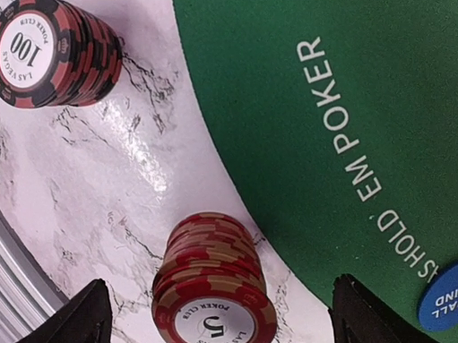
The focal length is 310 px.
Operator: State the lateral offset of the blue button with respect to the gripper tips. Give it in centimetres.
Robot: right: 12.8 centimeters
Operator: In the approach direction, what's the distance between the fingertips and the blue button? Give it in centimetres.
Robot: 1.0 centimeters
